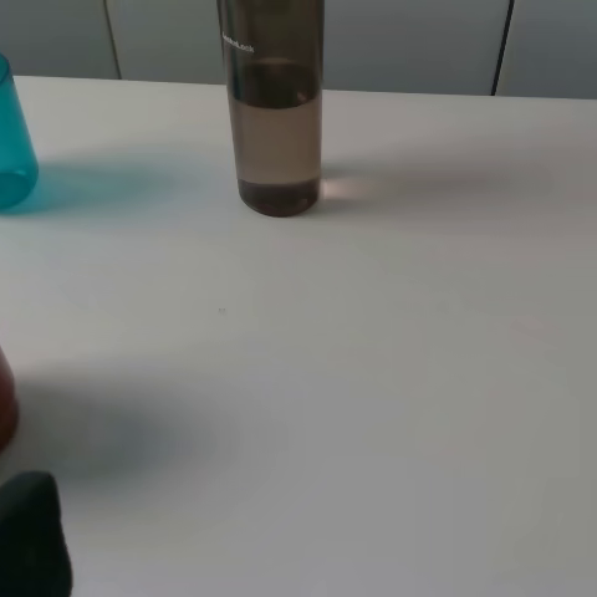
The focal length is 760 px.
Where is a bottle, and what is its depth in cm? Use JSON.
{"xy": [273, 37], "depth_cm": 44.3}
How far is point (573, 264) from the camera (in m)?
0.522
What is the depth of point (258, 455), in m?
0.409
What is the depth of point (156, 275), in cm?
50.2
